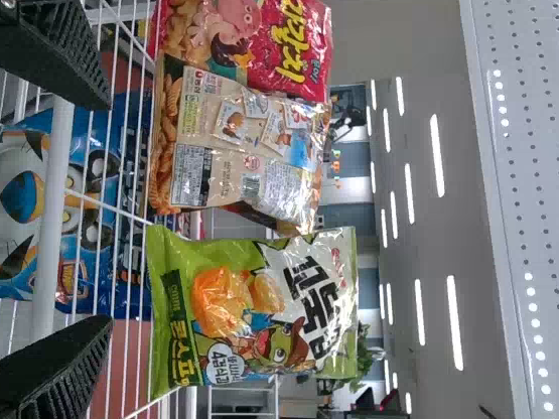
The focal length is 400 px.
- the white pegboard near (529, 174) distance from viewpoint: 43.4 centimeters
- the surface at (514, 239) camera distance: 42.3 centimeters
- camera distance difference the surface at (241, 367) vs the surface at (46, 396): 27.3 centimeters
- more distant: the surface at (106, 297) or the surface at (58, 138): the surface at (106, 297)
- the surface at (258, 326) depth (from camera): 38.1 centimeters
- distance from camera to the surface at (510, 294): 41.1 centimeters
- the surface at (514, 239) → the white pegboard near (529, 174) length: 7.4 centimeters
